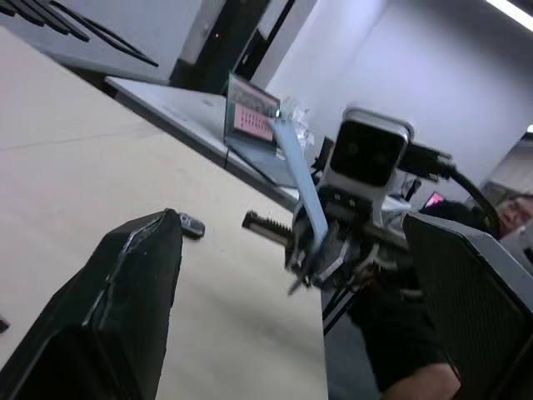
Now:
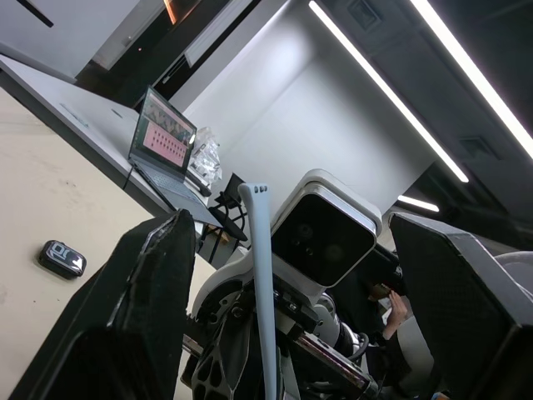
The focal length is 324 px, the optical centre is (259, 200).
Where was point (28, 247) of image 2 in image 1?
hidden
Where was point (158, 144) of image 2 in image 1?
[247, 123]
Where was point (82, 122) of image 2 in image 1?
[181, 117]
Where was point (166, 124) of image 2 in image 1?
[251, 103]
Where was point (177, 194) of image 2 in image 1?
[272, 166]
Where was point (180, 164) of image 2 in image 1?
[270, 138]
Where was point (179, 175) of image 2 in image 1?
[271, 148]
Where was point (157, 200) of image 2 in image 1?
[254, 173]
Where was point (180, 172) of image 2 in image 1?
[271, 145]
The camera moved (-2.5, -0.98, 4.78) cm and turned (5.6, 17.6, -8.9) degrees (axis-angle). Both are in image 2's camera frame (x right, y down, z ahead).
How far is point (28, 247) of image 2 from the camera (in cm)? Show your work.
Match in image 1: hidden, so can't triangulate
Depth ≈ 29.5 cm
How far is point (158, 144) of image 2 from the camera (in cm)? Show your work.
Match in image 1: (247, 123)
Lens distortion: small
Without the rotation = (247, 123) rotated by (-5.6, -17.6, 8.9) degrees = (155, 144)
Shift in x = 155 − 158 = -3 px, too small to triangulate
Depth ≈ 106.7 cm
